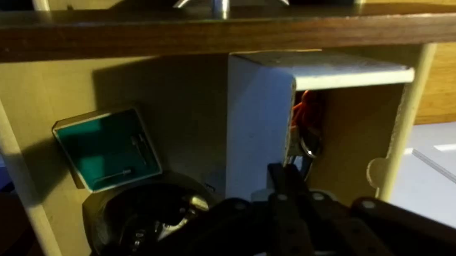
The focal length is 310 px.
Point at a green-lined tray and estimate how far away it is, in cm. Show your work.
Location: (108, 145)
Edge pixels: (68, 159), (149, 135)
Size in pixels = sqrt((149 - 68)**2 + (159 - 135)**2) = 84 px
Physical size ~ 7.3 cm
Distance = focal length * physical size / size in pixels = 310 * 7.3 / 84 = 26.9 cm
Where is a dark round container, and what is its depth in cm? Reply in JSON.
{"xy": [145, 220], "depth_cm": 31.4}
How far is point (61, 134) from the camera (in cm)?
25.8
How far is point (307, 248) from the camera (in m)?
0.09
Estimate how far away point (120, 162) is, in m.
0.29
